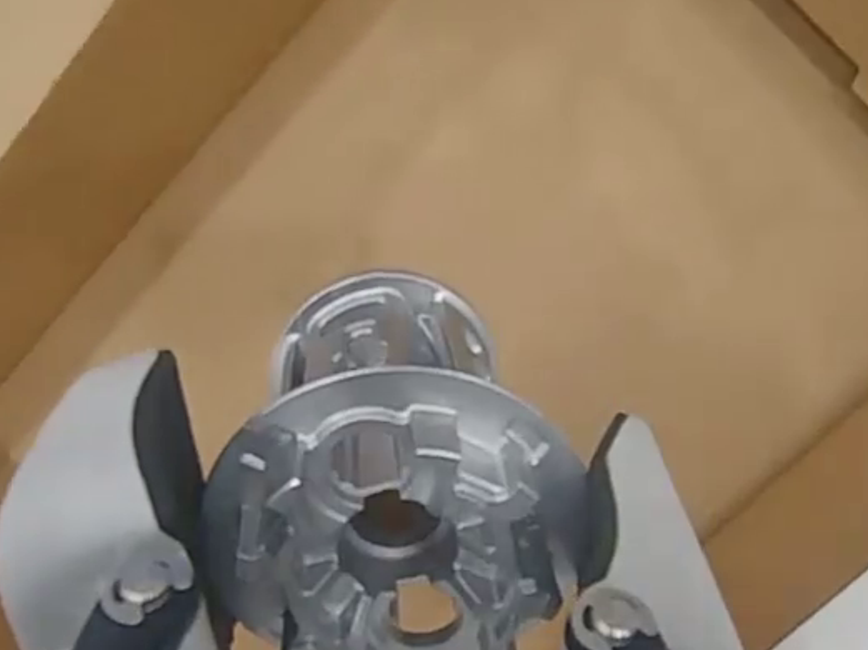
width check, the grey toothed metal hub at pixel (x=390, y=524) vs 3 centimetres: is it wider
Yes.
The grey toothed metal hub at pixel (x=390, y=524) — depth? Measure in centimetres. Just the number.
12.7
